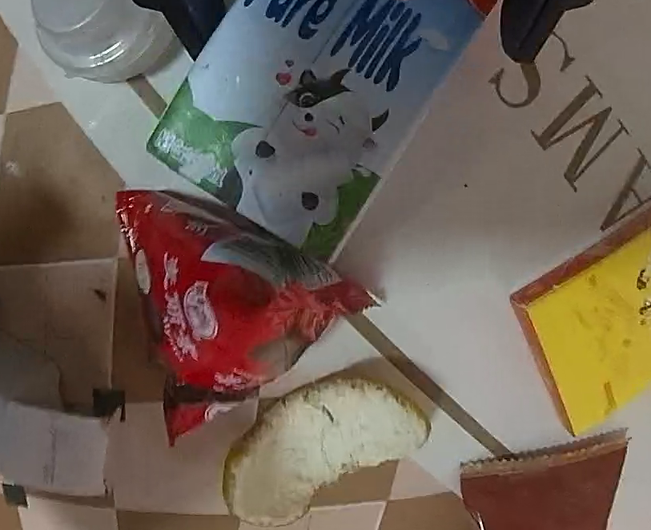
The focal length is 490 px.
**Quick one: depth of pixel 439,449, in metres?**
about 0.146 meters

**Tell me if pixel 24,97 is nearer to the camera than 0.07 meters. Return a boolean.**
false

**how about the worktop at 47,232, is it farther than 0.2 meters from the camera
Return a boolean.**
false

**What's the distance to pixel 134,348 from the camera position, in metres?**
about 0.136 meters

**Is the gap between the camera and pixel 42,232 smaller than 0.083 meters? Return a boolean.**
false

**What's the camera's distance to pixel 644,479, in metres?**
about 0.156 meters

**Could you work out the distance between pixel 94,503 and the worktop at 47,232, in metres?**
about 0.101 meters

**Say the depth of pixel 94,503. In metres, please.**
about 0.153 meters

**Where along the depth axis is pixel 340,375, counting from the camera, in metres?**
about 0.140 meters

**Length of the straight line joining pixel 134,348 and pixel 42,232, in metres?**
about 0.043 meters

